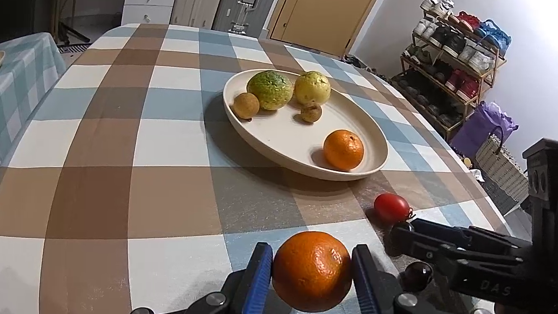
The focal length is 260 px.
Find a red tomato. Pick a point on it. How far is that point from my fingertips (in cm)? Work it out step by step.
Where the fingertips would meet: pixel (311, 250), depth ≈ 13.1 cm
Red tomato: pixel (392, 207), depth ≈ 22.8 cm
Forward = object depth - fingertip depth = 22.8 - 13.1 = 9.7 cm
Right of the fingertips ≈ 7.4 cm
Down from the fingertips ≈ -1.3 cm
Distance = √(forward² + right² + down²) = √(9.7² + 7.4² + (-1.3)²) = 12.3 cm
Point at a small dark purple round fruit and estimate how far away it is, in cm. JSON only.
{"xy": [417, 275], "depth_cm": 18.6}
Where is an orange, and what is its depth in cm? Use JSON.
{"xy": [312, 264], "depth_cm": 11.1}
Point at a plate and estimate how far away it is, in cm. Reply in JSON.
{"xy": [293, 142], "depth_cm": 26.6}
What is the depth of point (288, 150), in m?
0.253
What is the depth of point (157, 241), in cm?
14.0
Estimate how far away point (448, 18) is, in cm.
132.5
